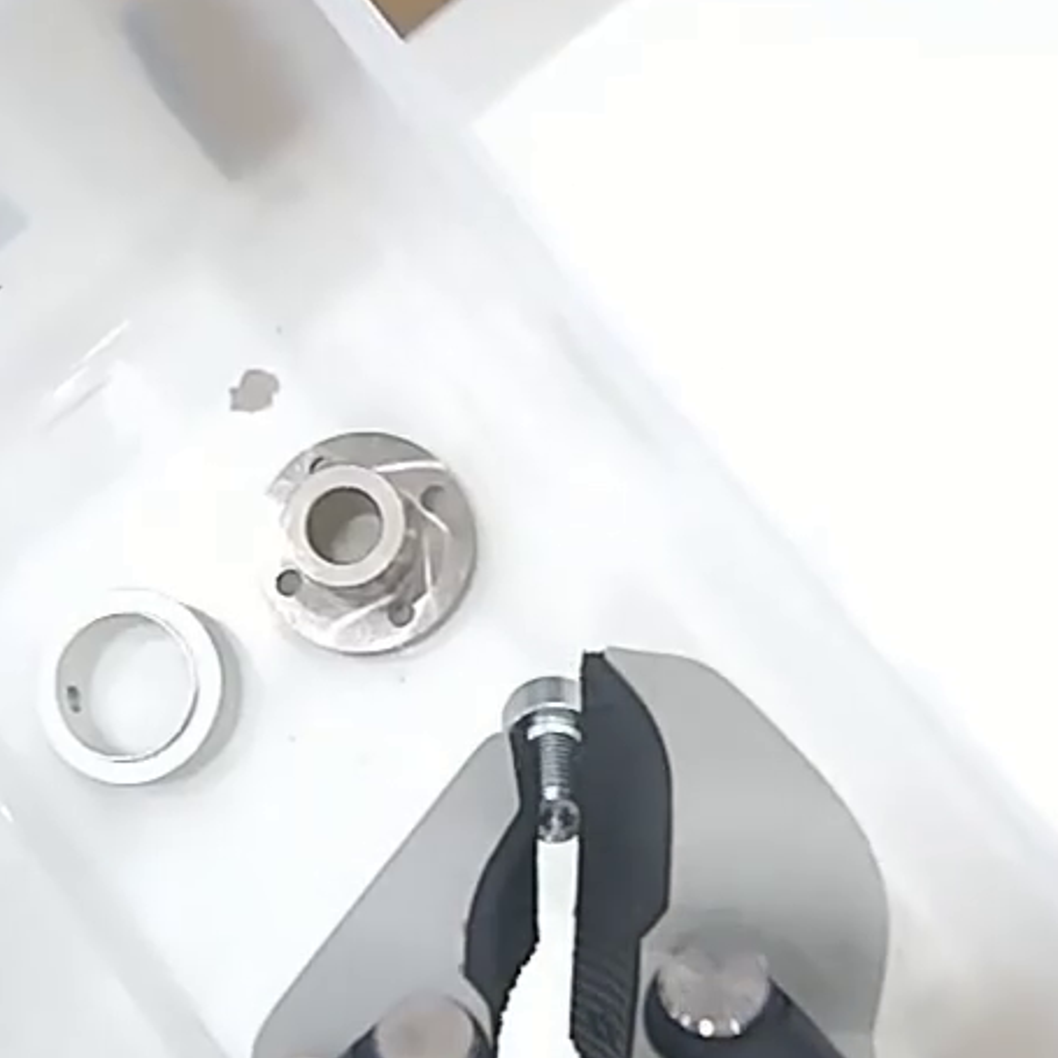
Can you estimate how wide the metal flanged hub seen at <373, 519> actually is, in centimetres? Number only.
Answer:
4.9
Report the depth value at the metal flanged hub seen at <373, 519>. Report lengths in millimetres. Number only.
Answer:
297
